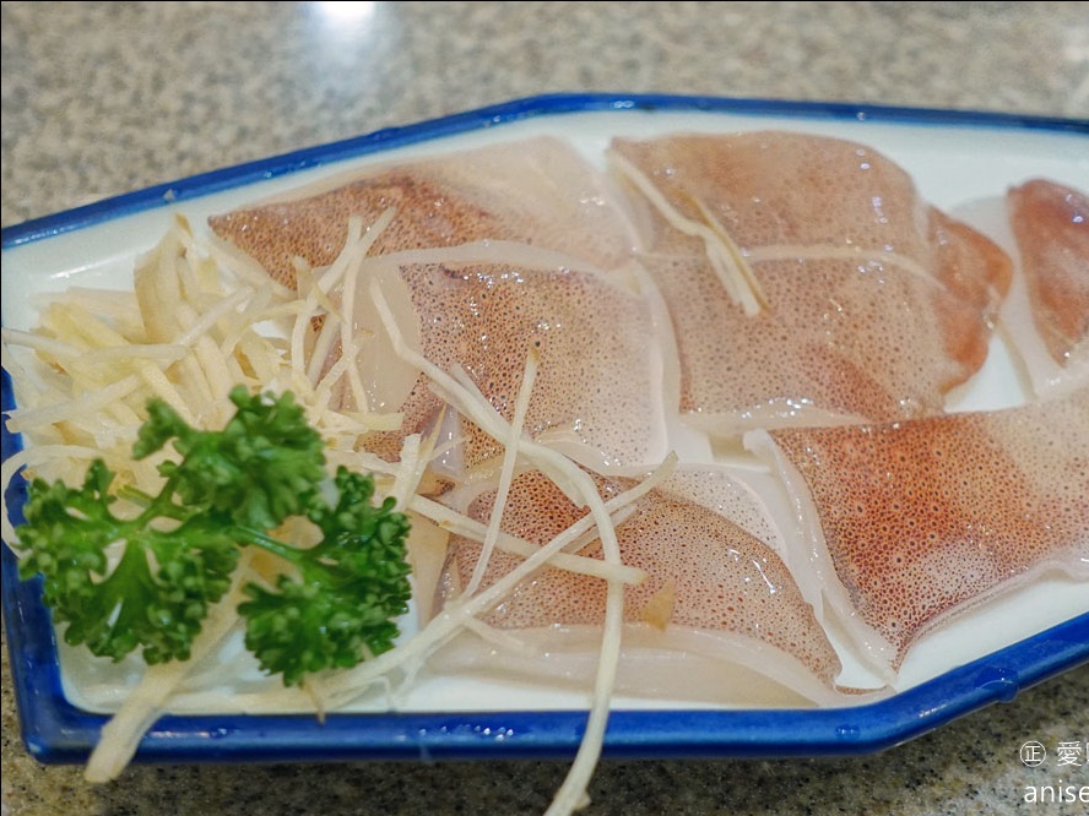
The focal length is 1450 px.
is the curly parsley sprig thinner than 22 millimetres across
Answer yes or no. No.
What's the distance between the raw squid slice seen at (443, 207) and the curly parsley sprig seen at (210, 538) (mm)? 80
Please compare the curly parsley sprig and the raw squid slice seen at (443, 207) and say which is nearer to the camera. curly parsley sprig
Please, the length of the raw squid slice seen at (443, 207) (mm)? 70
